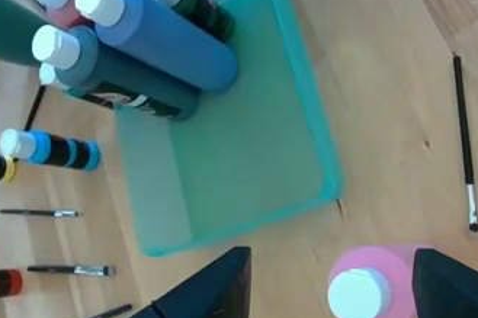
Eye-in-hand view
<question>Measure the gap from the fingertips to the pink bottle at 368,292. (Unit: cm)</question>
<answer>about 12.5 cm</answer>
